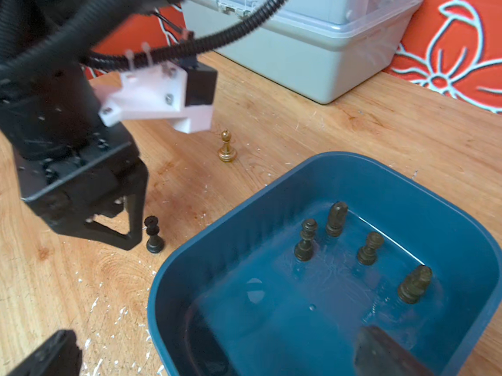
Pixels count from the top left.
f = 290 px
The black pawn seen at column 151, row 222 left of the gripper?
yes
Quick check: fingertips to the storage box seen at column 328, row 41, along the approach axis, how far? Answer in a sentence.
To be level with the storage box seen at column 328, row 41, the gripper must still advance 0.375 m.
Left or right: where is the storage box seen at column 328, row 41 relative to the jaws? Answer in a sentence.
Relative to the end effector, the storage box seen at column 328, row 41 falls on the right.
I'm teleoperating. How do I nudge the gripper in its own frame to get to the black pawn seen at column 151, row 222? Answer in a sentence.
In the tool frame, the offset from the fingertips to the black pawn seen at column 151, row 222 is 0.066 m to the left, 0.078 m down and 0.176 m forward.
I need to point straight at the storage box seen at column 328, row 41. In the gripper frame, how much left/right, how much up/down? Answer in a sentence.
The in-plane displacement from the gripper axis to the storage box seen at column 328, row 41 amounts to 0.150 m to the right and 0.064 m up.
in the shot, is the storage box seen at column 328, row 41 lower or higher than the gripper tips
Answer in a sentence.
The storage box seen at column 328, row 41 is higher in the shot.
